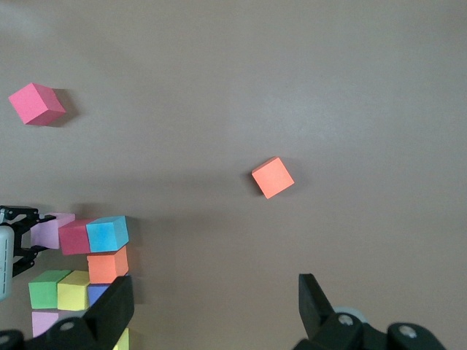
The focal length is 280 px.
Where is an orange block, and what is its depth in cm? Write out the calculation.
Position in the image: (271, 175)
Edge pixels: (264, 163), (281, 191)
Apparent size = sqrt((281 - 264)^2 + (191 - 163)^2) = 33 px
True size: about 6.3 cm
Depth = focal length * true size / apparent size = 280 * 6.3 / 33 = 53.5 cm
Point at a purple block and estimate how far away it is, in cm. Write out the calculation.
Position in the image: (44, 233)
Edge pixels: (50, 248), (54, 212)
Apparent size = sqrt((54 - 50)^2 + (248 - 212)^2) = 36 px
True size: about 7.5 cm
Depth = focal length * true size / apparent size = 280 * 7.5 / 36 = 58.3 cm
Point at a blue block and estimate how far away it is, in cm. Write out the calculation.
Position in the image: (107, 232)
Edge pixels: (104, 217), (111, 251)
Apparent size = sqrt((111 - 104)^2 + (251 - 217)^2) = 35 px
True size: about 7.3 cm
Depth = focal length * true size / apparent size = 280 * 7.3 / 35 = 58.4 cm
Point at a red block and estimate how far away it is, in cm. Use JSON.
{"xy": [74, 233], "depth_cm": 57.7}
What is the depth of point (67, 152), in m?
0.62
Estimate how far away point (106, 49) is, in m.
0.59
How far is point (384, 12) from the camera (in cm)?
56.1
